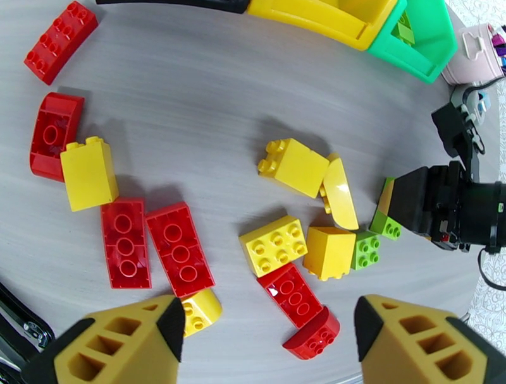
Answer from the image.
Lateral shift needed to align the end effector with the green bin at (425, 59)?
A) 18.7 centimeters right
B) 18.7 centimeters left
A
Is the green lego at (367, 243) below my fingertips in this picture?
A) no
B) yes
A
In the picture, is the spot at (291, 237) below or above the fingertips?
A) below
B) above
B
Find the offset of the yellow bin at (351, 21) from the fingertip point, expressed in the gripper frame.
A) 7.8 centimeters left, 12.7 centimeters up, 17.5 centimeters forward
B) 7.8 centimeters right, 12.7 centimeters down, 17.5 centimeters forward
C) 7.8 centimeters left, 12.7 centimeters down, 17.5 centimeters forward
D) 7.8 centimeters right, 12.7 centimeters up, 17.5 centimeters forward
D
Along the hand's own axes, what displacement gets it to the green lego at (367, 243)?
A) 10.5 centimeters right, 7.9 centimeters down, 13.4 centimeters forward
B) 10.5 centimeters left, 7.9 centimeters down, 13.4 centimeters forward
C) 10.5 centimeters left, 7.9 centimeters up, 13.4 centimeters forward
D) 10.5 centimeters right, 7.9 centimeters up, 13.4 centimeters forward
A
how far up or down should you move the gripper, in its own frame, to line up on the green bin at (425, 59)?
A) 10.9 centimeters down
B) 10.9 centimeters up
B
